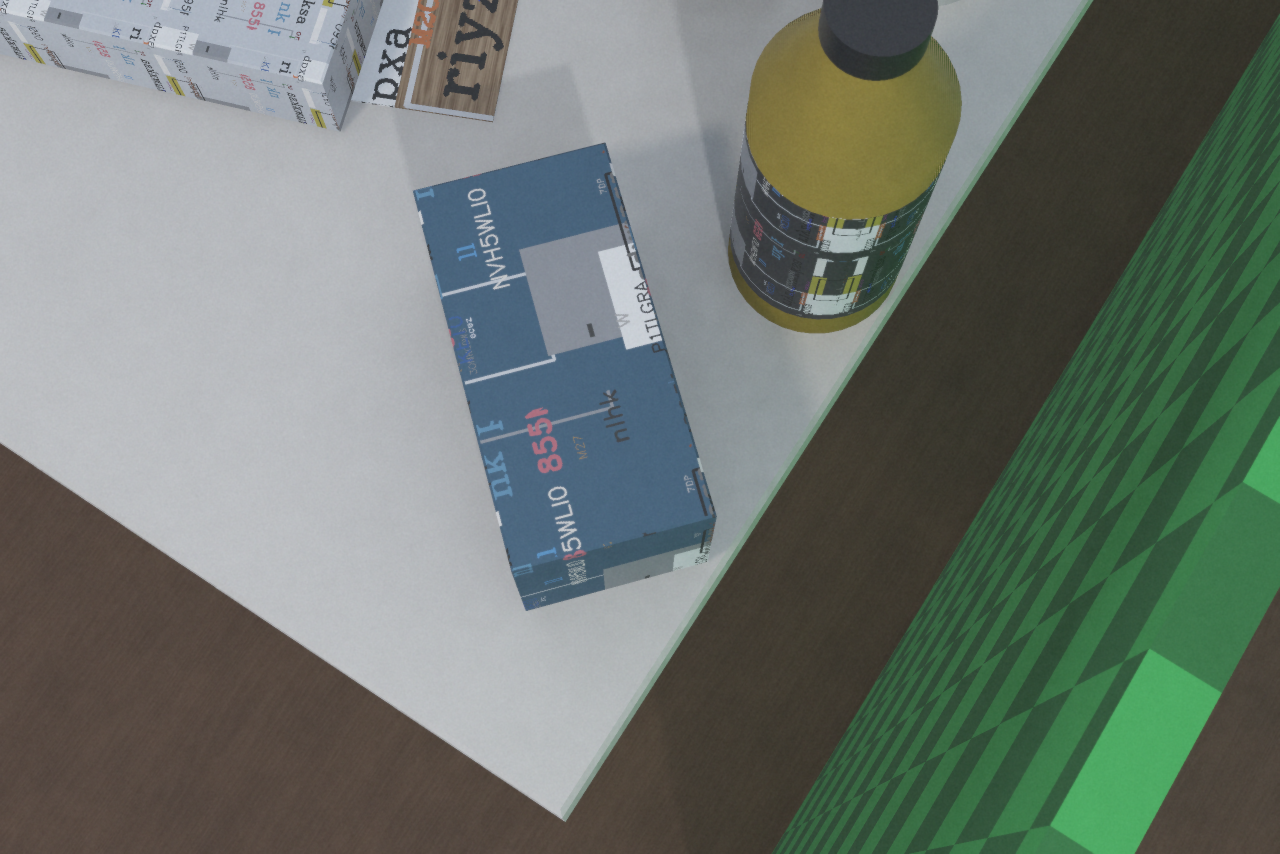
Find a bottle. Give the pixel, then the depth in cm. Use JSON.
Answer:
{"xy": [839, 160], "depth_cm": 46.0}

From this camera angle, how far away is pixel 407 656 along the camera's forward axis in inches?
21.58

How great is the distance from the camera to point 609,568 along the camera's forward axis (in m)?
0.522

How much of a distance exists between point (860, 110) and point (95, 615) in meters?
1.169

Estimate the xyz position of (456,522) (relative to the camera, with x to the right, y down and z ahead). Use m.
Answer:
(-0.063, 0.033, 0.561)

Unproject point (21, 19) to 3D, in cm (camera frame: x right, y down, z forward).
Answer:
(-21.7, -14.3, 57.6)

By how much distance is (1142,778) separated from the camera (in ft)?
1.297

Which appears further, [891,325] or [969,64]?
[891,325]

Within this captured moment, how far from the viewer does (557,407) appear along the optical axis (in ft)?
1.643

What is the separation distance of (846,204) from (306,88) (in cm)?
20.8

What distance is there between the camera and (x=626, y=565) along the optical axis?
0.525 m

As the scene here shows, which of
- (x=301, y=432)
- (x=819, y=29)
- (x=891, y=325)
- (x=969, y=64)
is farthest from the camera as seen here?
(x=891, y=325)

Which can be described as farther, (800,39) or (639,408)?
(639,408)

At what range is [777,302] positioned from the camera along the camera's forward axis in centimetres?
56.2

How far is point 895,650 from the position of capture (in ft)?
4.698

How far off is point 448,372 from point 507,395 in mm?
80

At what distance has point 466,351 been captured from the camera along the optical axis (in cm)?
50.6

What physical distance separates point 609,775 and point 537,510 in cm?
96.3
